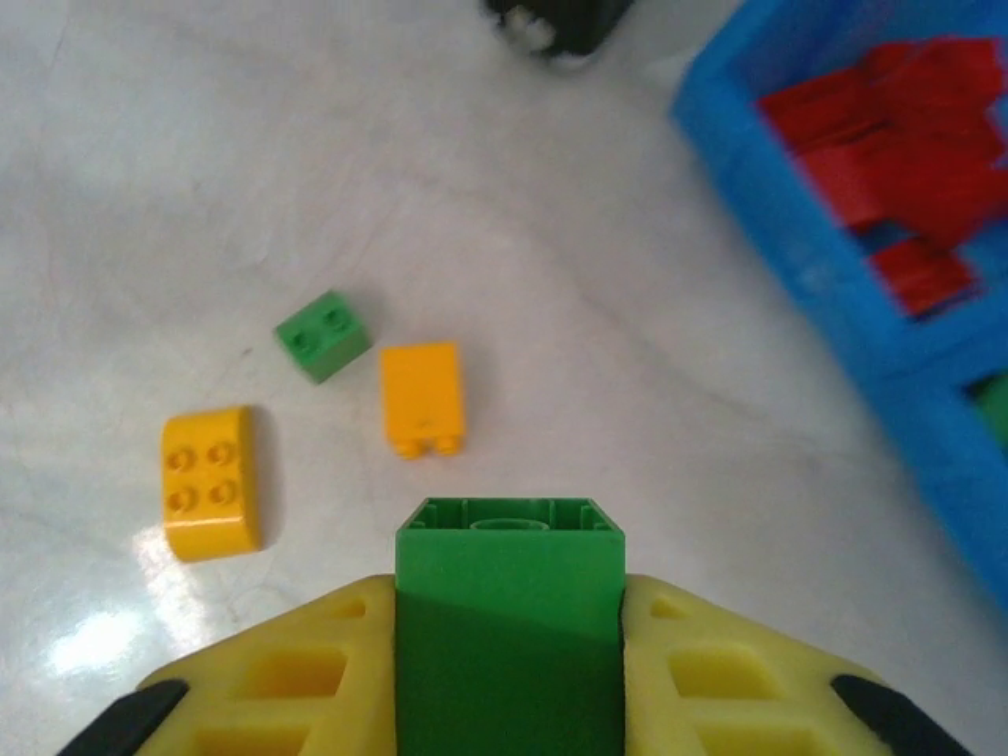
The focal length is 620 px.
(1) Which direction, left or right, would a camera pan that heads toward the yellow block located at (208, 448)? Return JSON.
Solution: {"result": "left"}
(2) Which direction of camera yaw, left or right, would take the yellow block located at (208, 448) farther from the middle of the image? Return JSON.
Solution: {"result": "right"}
